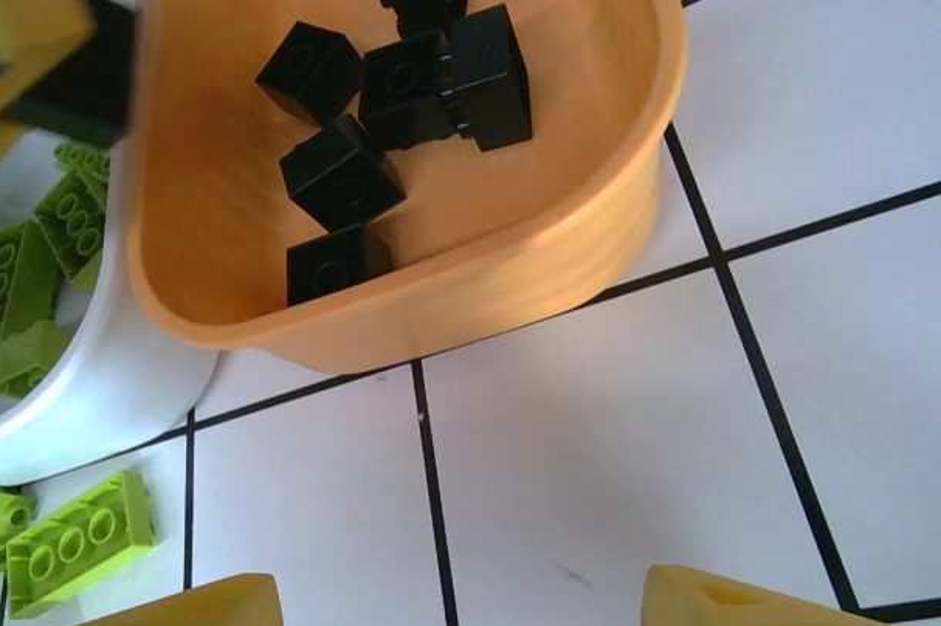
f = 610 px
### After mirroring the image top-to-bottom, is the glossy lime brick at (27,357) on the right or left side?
left

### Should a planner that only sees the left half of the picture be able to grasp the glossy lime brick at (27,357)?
yes

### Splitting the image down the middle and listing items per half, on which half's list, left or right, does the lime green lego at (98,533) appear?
left

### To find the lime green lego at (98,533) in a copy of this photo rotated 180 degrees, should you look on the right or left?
right

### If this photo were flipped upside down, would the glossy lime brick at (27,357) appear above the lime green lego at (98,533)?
no

